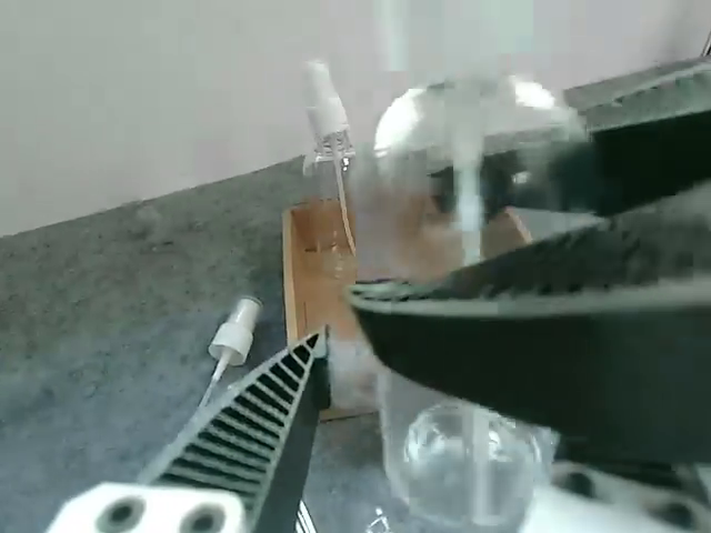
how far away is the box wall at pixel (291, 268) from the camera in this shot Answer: about 33.9 centimeters
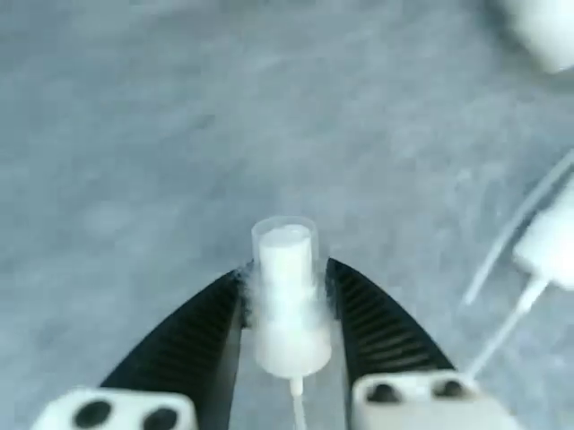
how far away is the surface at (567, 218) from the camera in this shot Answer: about 12.1 centimeters
